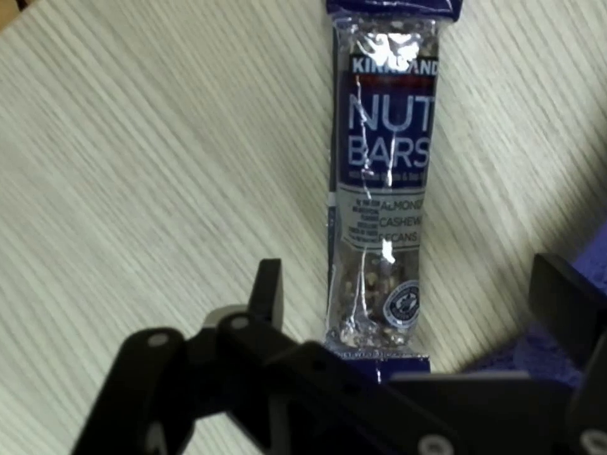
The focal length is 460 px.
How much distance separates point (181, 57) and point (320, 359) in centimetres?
13.2

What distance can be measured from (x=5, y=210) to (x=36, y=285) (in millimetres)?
34

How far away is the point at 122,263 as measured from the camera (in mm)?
200

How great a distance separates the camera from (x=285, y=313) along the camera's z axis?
20.3cm

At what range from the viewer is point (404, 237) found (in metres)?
0.170

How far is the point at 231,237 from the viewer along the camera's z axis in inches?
7.64

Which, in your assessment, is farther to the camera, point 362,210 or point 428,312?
point 428,312

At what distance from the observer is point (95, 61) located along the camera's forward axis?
177 mm

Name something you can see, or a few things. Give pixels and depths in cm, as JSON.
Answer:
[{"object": "bar", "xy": [385, 158], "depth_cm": 15.9}]

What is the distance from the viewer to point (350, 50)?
0.504ft

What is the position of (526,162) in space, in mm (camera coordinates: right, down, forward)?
(89, -26, 180)

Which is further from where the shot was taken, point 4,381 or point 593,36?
point 4,381

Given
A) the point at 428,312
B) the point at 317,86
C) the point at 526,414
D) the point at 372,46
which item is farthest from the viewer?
the point at 428,312

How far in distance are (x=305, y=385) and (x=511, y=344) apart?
0.148 m

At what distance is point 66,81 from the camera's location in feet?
0.588

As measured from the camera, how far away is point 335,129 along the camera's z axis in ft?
0.573

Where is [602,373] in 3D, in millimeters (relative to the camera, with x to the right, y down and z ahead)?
(55, 27, 84)

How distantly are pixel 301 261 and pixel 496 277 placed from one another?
83 millimetres
